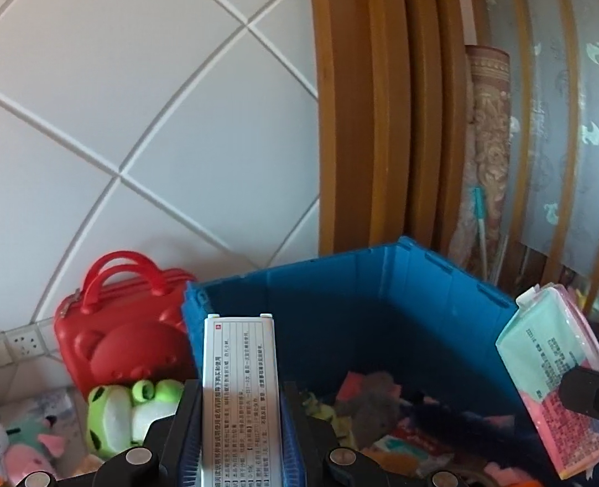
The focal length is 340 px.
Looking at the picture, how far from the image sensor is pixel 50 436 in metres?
0.408

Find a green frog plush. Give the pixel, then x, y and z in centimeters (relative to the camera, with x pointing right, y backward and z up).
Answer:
(127, 411), at (-28.7, -47.2, -27.9)

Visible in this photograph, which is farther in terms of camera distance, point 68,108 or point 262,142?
point 262,142

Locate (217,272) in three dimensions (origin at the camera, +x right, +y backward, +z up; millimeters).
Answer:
(-191, -777, -65)

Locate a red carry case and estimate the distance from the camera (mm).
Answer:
(121, 333), 511 mm

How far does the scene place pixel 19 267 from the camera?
1.661 feet

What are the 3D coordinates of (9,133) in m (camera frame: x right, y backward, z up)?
(-0.505, -0.434, 0.235)

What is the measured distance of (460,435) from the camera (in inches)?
15.08

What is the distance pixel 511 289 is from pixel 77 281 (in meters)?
1.637

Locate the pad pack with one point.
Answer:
(553, 378)

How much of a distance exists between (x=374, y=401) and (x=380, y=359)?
0.546 feet

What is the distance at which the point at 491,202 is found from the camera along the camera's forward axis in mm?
1072

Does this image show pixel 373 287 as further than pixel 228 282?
Yes

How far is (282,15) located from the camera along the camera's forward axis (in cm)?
66.9

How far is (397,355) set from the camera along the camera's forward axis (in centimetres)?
63.3

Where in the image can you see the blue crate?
(387,306)

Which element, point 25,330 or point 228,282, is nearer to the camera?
point 228,282

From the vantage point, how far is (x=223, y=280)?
0.478 metres

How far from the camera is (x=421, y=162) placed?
0.834 metres

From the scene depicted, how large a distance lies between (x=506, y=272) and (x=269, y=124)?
3.883 feet

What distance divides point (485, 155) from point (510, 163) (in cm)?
24.4
